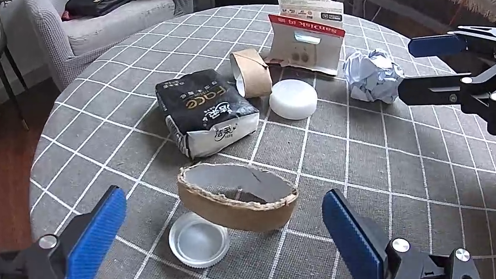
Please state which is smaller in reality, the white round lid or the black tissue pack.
the white round lid

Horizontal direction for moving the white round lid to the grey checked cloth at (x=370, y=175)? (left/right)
right

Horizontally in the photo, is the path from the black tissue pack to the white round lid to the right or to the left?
right

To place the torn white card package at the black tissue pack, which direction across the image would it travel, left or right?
left

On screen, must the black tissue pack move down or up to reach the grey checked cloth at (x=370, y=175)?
down

